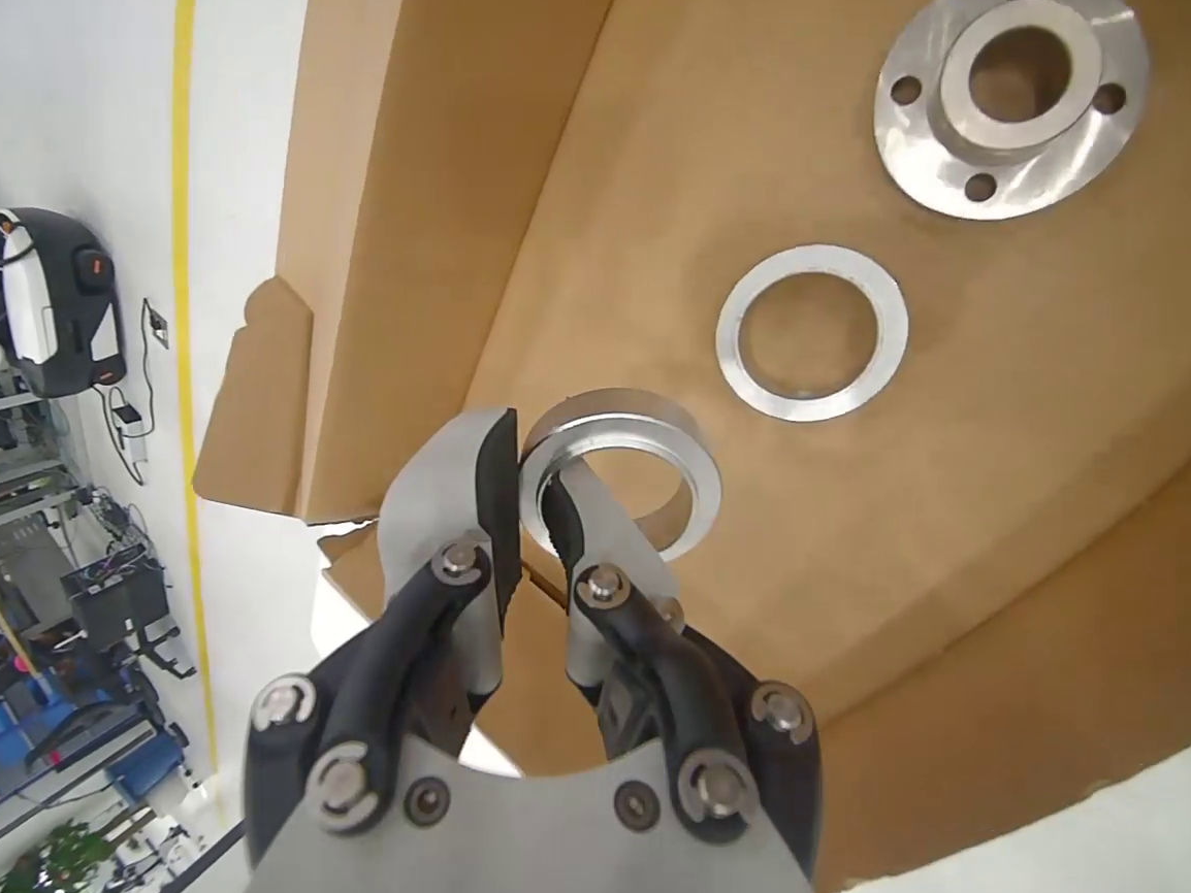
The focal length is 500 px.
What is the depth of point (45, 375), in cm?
186.2
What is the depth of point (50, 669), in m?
2.644
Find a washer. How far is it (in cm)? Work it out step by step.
Location: (834, 260)
Endpoints: (811, 244), (811, 421)
Span in the image = 421 − 244 = 177 px
Real span ≈ 4.9 cm
Depth = focal length × real span ÷ span in the image = 500 × 4.9 ÷ 177 = 13.8 cm
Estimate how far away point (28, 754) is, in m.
2.694
